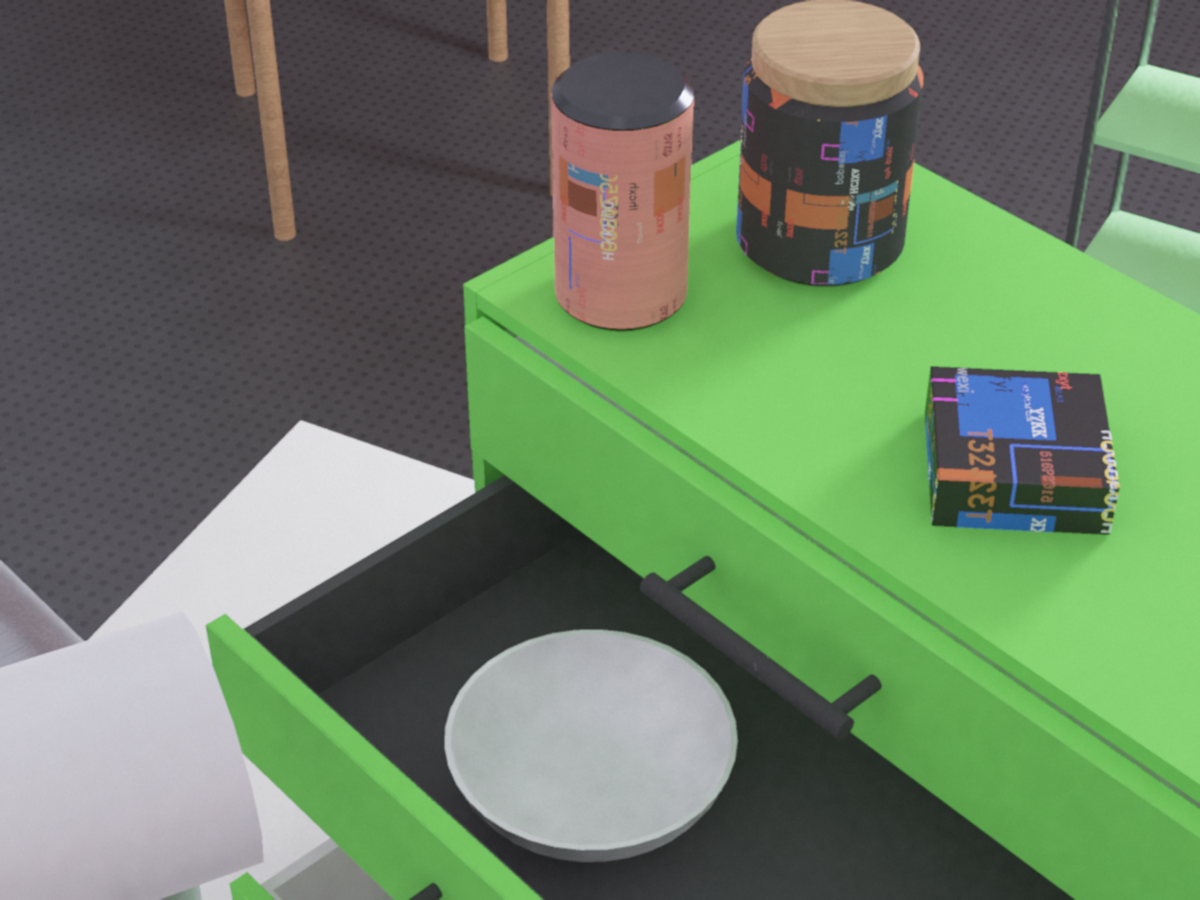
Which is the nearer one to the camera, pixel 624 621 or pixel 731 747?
pixel 731 747

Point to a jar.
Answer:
(828,142)

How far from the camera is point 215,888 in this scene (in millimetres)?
1271

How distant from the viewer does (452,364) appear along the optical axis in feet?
8.632

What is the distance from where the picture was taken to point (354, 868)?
1218 millimetres

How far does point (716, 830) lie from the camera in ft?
3.429

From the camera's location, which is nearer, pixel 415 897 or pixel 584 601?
pixel 415 897

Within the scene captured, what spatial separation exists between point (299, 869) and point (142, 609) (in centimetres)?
32.8

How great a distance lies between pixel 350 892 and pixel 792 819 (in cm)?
30.6

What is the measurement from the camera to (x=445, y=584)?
1144 millimetres

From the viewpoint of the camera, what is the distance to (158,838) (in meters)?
0.701

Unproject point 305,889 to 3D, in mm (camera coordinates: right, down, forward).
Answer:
(-165, 247, 1194)

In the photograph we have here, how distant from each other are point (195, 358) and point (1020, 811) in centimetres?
188.9

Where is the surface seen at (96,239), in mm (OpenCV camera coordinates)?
(-671, -281, 2836)

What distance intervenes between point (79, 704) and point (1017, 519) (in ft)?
1.390

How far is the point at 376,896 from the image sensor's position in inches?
49.16

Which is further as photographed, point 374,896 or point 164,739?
point 374,896

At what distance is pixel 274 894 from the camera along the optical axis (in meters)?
1.171

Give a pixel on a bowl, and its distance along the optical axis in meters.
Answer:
[590,744], 1.082 meters
